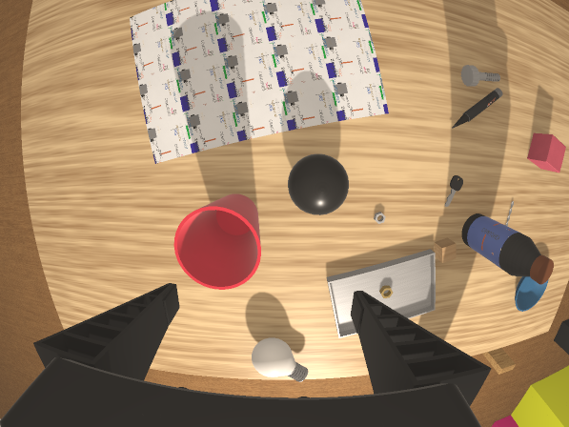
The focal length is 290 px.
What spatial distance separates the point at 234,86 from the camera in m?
0.31

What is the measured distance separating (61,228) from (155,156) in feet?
0.70

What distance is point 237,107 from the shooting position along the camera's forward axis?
318 mm

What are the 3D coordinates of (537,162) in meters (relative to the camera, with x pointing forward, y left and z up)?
(0.318, -0.391, 0.078)

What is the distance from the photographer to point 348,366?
0.42 m

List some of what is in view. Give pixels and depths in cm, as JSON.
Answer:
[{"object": "block", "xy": [445, 250], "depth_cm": 34.2}, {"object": "cup", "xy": [220, 242], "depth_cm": 32.6}, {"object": "ball", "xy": [318, 184], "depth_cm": 27.6}, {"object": "bulb", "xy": [276, 360], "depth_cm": 35.0}, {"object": "tray", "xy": [395, 274], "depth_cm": 37.2}, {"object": "nut", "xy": [382, 218], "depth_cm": 35.0}]

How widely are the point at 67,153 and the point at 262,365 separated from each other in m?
0.41

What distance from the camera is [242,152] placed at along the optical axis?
1.090 feet

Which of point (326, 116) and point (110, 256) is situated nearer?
point (326, 116)

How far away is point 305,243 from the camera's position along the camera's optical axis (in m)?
0.36

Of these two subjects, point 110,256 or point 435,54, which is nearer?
point 435,54

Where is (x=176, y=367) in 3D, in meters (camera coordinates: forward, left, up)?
(0.422, 0.185, -0.266)

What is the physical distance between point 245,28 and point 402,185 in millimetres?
276

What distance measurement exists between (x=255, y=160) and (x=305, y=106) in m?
0.09

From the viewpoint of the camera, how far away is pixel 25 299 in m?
1.25

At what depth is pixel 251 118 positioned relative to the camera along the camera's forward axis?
32.1 centimetres

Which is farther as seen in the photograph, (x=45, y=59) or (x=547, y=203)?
(x=547, y=203)

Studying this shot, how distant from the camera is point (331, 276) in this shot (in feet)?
1.22
